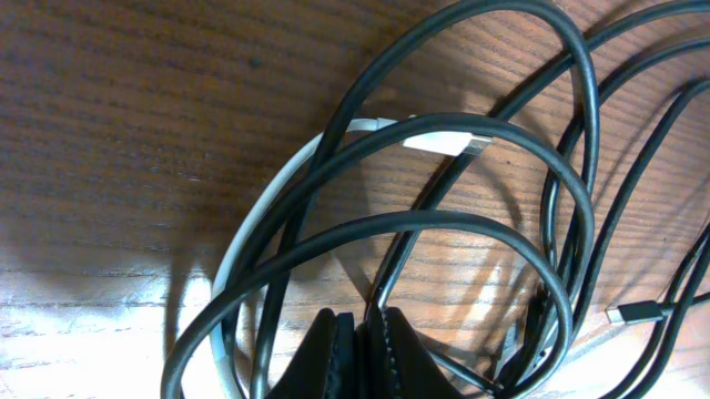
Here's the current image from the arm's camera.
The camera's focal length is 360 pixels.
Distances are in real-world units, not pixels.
point (61, 304) to point (12, 106) straight line: 0.04 metres
point (615, 92) vs point (12, 106) depth delta: 0.07 metres
point (151, 181) depth value: 0.08 metres
point (48, 144) depth (from camera): 0.07 metres
point (61, 304) camera depth: 0.08 metres
point (688, 47) observed depth: 0.14 metres
